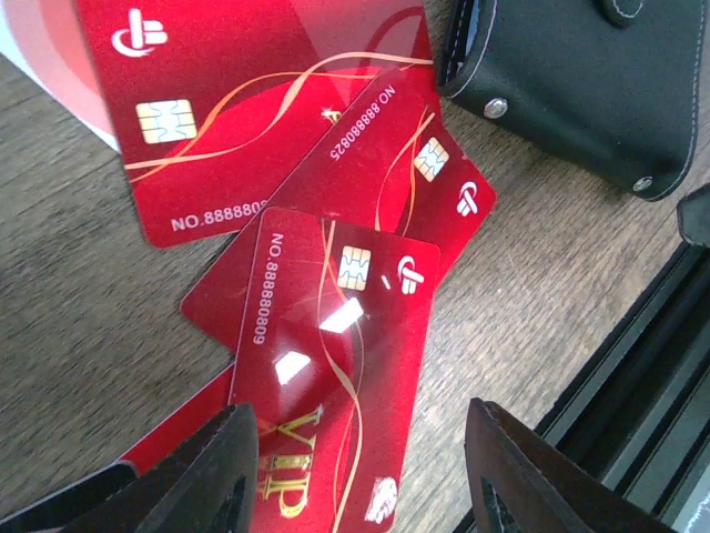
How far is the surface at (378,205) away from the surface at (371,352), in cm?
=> Approx. 4 cm.
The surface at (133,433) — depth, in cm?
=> Approx. 10 cm.
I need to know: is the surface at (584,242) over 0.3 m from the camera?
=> No.
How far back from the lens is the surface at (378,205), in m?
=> Approx. 0.12 m.
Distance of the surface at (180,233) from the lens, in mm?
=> Approx. 97 mm.
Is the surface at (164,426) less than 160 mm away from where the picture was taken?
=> Yes.
